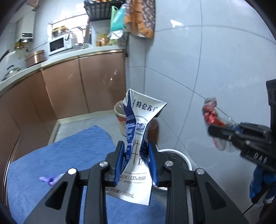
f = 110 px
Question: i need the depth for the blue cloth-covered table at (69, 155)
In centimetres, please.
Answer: Approx. 29.7 cm

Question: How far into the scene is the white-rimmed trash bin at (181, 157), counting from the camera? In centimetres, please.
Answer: Approx. 53.9 cm

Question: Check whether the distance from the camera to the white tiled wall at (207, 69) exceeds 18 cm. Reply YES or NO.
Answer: YES

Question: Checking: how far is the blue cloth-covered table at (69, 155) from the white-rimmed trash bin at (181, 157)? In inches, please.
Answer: Approx. 22.0 in

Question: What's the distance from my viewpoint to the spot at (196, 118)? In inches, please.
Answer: Approx. 16.9 in

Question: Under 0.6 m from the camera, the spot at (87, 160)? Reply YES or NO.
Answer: YES

